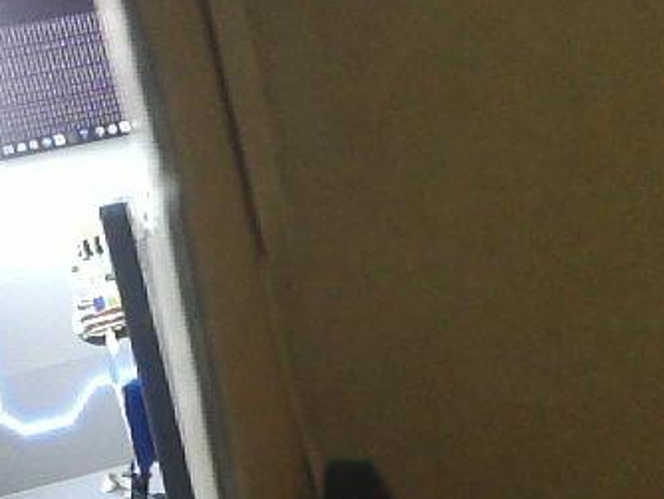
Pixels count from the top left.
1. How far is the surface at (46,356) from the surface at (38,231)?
Roughly 48 cm in a straight line.
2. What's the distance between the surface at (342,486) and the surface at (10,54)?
Around 323 cm.
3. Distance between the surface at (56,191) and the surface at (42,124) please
About 27 cm.
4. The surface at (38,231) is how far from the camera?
I'd estimate 341 cm.
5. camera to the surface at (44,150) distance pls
The surface at (44,150) sits about 331 cm away.
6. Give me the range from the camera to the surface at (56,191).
337 cm.
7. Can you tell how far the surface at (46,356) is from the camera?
357 cm from the camera.
